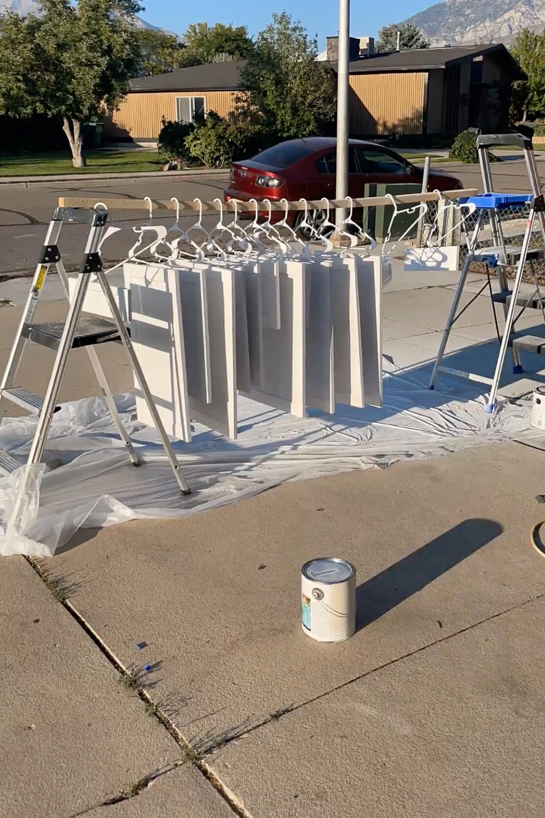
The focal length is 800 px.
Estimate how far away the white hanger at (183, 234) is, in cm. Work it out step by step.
Edge pixels: (194, 199), (192, 260)
Real size ~ 30.4 cm
Size in pixels = sqrt((194 - 192)**2 + (260 - 199)**2) = 61 px
Distance = focal length * real size / size in pixels = 800 * 30.4 / 61 = 398.7 cm
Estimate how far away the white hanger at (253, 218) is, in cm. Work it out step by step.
Edge pixels: (253, 198), (246, 253)
Real size ~ 30.3 cm
Size in pixels = sqrt((253 - 246)**2 + (253 - 198)**2) = 55 px
Distance = focal length * real size / size in pixels = 800 * 30.3 / 55 = 440.7 cm
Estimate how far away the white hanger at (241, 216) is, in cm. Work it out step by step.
Edge pixels: (237, 199), (239, 253)
Real size ~ 29.7 cm
Size in pixels = sqrt((239 - 237)**2 + (253 - 199)**2) = 54 px
Distance = focal length * real size / size in pixels = 800 * 29.7 / 54 = 440.0 cm
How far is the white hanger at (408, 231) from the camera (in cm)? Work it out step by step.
Edge pixels: (389, 194), (389, 254)
Real size ~ 36.9 cm
Size in pixels = 254 - 194 = 60 px
Distance = focal length * real size / size in pixels = 800 * 36.9 / 60 = 492.0 cm
